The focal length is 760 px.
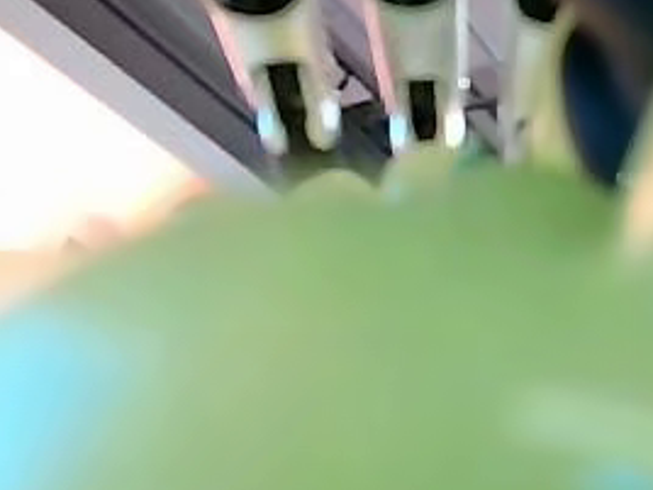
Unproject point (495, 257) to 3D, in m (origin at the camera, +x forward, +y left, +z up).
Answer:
(0.052, -0.012, -0.001)

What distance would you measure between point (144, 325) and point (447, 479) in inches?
1.05

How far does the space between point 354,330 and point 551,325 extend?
13 mm

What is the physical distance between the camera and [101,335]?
0.059 m

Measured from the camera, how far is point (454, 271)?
0.053 meters

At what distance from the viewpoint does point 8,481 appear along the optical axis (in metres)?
0.053

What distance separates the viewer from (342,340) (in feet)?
0.169

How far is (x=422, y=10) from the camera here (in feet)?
0.411

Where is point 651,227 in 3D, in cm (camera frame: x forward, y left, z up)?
(4.3, -1.9, 0.1)

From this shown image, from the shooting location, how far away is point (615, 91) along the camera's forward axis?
0.050 m

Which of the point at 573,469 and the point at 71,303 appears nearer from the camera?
the point at 573,469

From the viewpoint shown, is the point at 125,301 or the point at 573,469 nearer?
the point at 573,469

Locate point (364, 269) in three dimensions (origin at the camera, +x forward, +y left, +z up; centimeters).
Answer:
(5.7, -0.3, -0.2)

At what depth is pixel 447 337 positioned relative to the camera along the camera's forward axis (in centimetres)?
4.8

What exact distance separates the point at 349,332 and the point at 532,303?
0.013 meters

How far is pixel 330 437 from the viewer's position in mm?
65

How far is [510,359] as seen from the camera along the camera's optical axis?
45mm

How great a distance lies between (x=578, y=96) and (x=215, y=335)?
0.102ft
